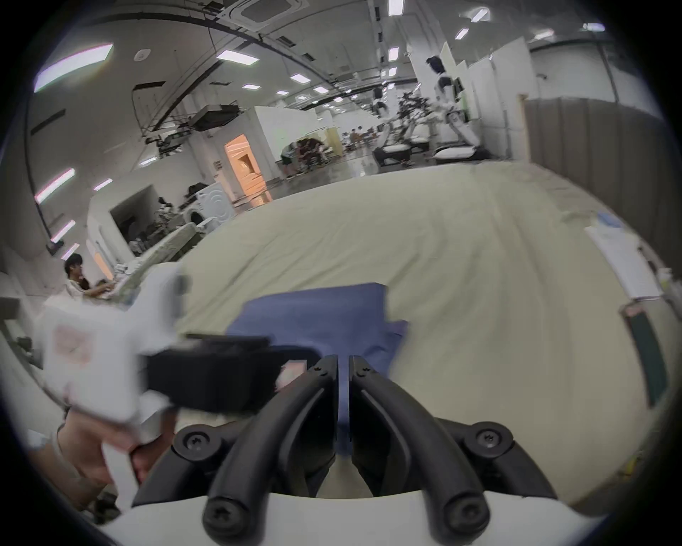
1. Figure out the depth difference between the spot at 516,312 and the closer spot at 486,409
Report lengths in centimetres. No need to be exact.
6
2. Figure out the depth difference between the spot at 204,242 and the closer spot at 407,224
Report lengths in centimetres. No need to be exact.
61
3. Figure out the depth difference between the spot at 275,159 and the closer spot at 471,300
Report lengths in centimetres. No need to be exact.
607
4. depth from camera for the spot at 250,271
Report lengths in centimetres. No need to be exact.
47
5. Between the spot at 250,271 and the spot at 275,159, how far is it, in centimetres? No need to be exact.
742
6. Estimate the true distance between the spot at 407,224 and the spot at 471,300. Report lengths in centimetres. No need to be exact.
25
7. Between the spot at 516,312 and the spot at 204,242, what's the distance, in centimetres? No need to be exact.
136
